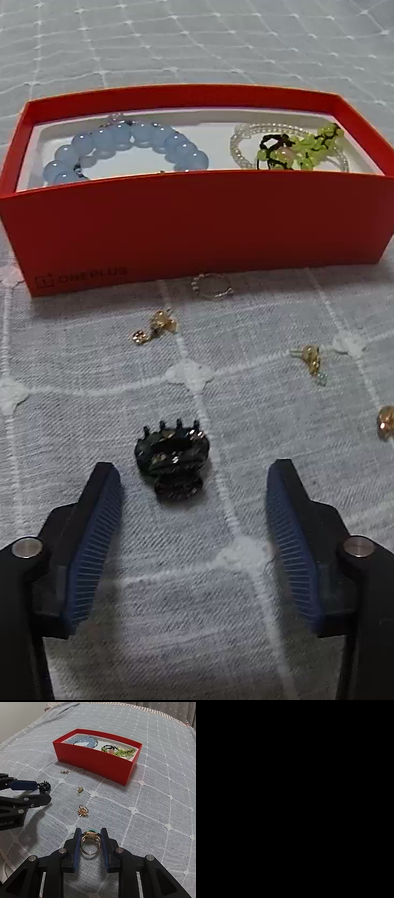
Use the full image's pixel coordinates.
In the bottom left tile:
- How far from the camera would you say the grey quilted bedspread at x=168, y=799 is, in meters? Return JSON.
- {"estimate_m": 0.170}
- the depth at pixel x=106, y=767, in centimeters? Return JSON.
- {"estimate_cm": 17.8}
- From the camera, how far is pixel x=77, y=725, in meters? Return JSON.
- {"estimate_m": 0.429}
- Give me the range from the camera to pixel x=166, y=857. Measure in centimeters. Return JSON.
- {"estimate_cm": 10.9}
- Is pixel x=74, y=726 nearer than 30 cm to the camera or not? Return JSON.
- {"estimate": false}
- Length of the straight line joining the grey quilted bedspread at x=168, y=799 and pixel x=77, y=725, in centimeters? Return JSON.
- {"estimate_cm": 53.7}
